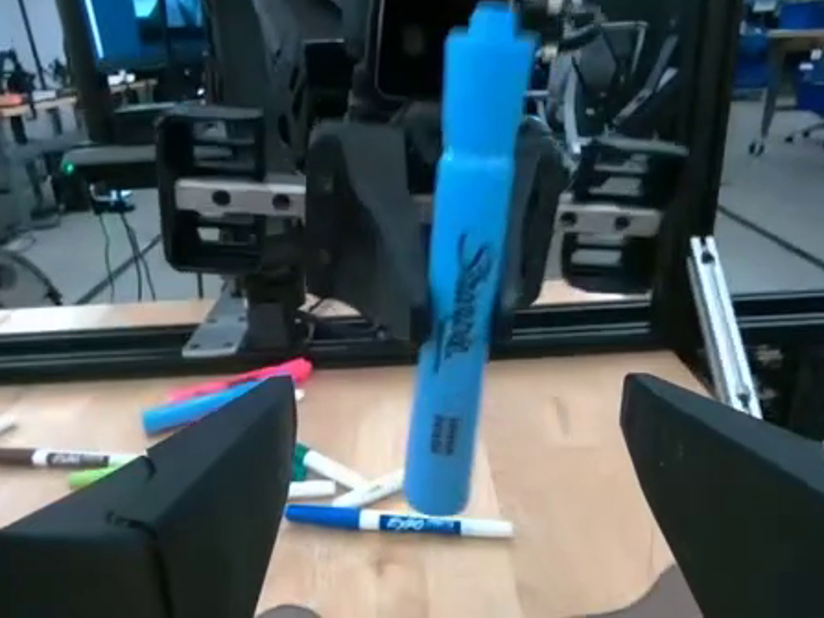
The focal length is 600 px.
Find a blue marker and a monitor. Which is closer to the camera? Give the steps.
Blue marker: pixel (487, 52), depth ≈ 11.5 cm
Monitor: pixel (126, 6), depth ≈ 86.5 cm
Depths: 11.5 < 86.5
Closer: blue marker
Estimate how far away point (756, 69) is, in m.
4.624
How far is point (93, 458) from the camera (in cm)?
42.7
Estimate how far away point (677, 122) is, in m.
0.459
